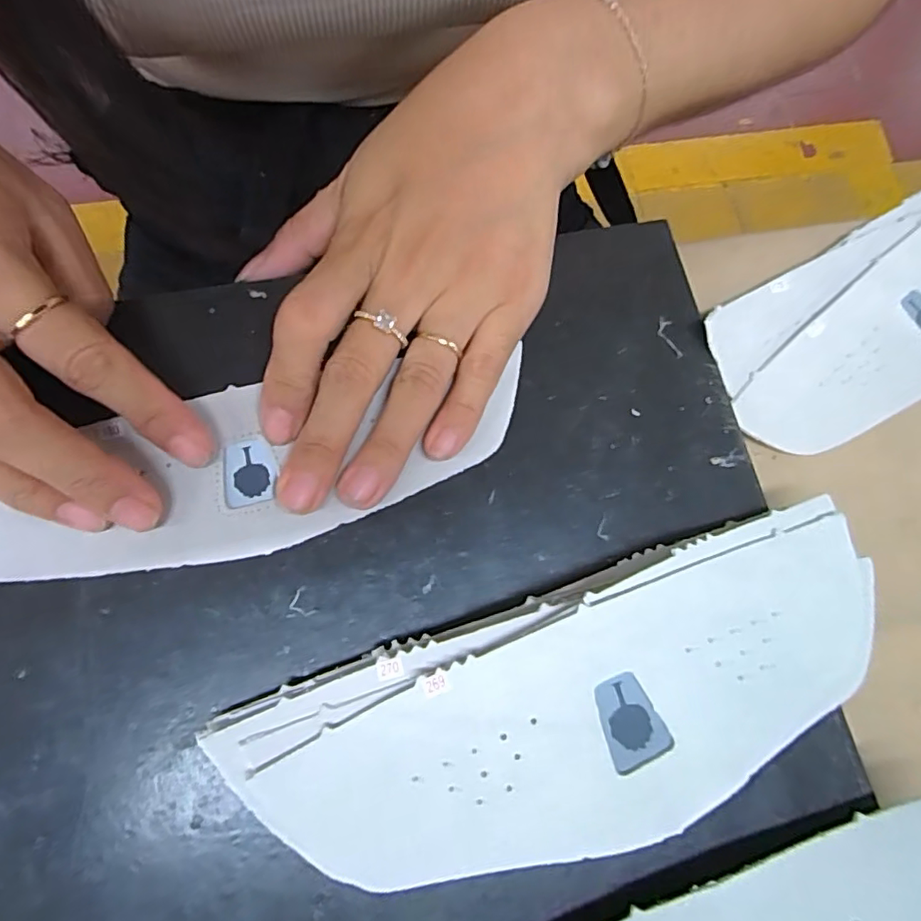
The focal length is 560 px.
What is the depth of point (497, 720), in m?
0.152
